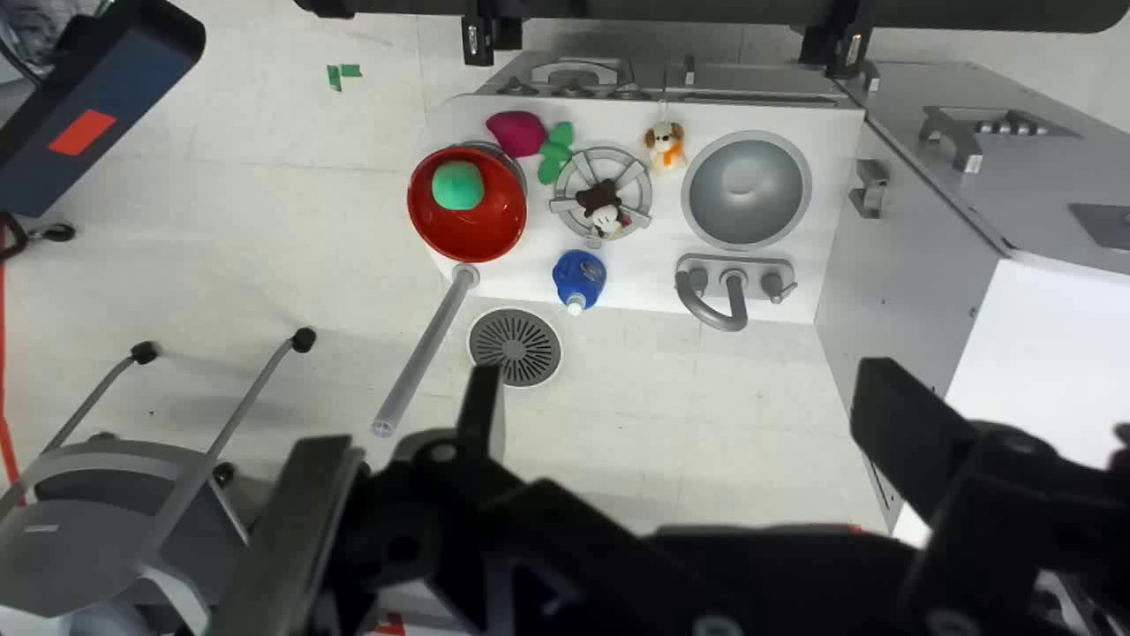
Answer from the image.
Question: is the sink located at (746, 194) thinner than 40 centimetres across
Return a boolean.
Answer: true

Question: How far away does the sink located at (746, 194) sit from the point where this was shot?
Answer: 86.5 centimetres

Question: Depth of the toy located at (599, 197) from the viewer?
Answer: 86.4 centimetres

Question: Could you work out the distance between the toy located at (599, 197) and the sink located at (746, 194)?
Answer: 19.6 centimetres

